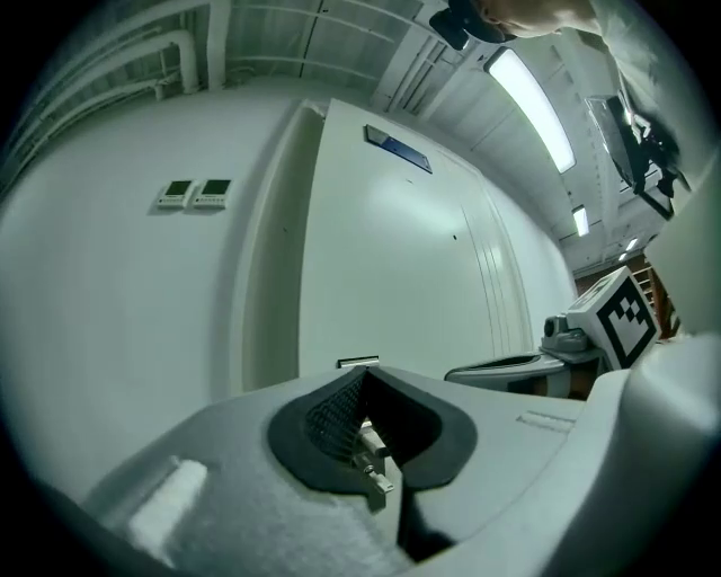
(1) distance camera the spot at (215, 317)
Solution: 9.2 inches, roughly.
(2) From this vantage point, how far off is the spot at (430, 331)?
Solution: Around 13.0 inches.
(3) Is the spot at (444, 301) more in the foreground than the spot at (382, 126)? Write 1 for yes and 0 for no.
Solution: 1
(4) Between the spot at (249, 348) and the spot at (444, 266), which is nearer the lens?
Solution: I'd say the spot at (249, 348).
